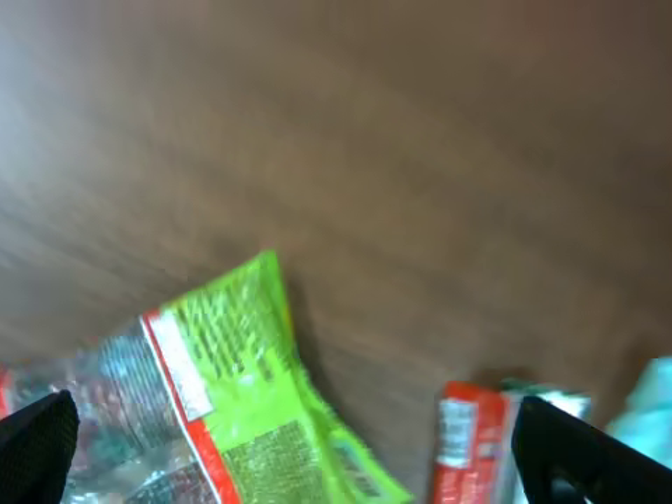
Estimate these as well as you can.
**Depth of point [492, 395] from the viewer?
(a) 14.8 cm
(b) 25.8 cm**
b

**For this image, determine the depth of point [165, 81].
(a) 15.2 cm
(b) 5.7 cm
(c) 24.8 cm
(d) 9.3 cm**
c

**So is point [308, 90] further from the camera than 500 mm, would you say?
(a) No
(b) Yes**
a

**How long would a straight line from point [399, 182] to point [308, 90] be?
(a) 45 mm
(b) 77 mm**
b

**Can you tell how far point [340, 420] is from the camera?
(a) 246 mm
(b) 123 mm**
a

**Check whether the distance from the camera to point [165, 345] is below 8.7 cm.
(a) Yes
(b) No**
b

